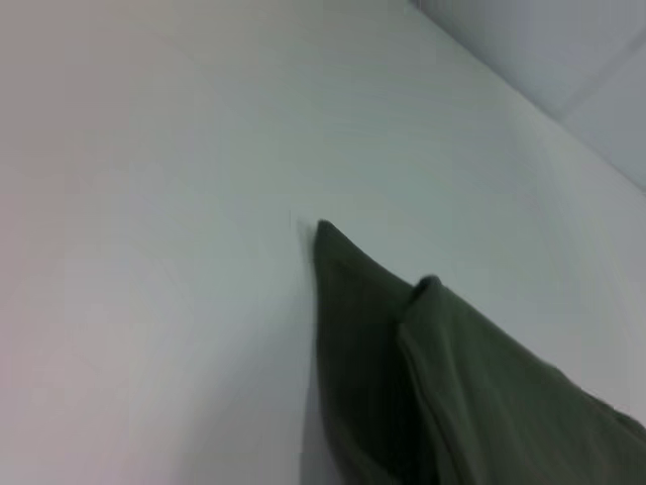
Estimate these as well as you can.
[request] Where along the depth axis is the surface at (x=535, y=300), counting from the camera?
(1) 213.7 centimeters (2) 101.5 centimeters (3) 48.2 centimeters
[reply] 3
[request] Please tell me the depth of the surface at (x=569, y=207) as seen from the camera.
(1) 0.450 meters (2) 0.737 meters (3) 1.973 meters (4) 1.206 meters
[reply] 2
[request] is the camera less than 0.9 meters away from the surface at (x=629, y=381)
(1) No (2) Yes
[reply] 2
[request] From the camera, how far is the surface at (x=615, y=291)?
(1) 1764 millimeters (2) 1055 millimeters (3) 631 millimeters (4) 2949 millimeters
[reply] 3
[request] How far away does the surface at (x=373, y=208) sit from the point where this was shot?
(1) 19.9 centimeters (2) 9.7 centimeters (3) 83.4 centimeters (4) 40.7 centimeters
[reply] 4
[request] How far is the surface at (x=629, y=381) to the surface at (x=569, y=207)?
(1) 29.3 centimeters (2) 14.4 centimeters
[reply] 1
